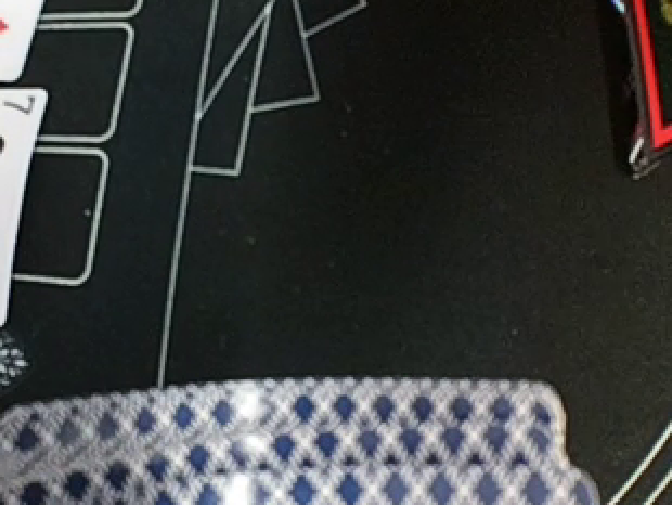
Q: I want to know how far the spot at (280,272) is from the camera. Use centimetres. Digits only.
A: 16.0
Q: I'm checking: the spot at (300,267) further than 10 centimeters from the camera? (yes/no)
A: Yes
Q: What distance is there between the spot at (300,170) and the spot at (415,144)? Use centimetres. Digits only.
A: 2.7
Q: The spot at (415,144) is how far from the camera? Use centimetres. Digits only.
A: 16.5
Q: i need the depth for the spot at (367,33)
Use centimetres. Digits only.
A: 17.2
